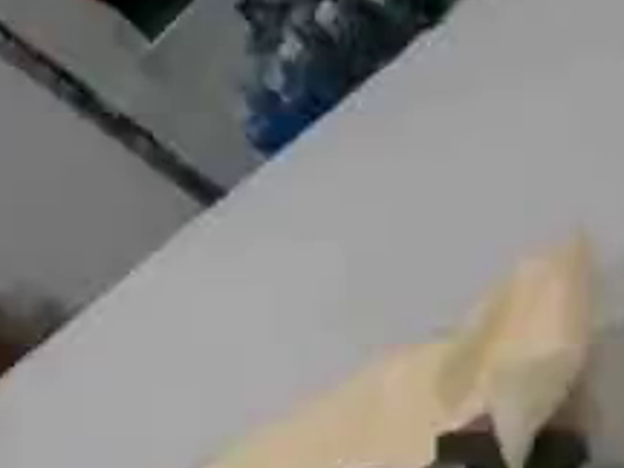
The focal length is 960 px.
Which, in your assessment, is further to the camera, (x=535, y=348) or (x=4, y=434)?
(x=4, y=434)

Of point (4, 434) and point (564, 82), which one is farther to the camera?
point (4, 434)

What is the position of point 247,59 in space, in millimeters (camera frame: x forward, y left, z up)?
(1579, 96, 279)

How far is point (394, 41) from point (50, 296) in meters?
1.724

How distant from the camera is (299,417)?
31.9 cm

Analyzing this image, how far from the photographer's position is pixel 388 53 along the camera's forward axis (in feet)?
4.331

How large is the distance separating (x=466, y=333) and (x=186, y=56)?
1279mm

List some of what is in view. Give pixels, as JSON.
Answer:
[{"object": "cream T-shirt", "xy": [423, 414]}]

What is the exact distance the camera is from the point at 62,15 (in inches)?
54.05

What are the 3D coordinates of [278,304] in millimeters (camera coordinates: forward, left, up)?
(402, 12, -29)

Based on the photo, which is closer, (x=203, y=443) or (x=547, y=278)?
(x=547, y=278)

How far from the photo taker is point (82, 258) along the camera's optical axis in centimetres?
265.9

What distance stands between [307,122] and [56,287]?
153.3 centimetres

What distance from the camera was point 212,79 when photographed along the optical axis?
5.017 ft

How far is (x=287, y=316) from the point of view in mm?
392

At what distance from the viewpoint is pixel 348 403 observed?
30.0 cm

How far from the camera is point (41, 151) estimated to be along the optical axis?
7.962ft

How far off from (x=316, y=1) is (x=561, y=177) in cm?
113.1
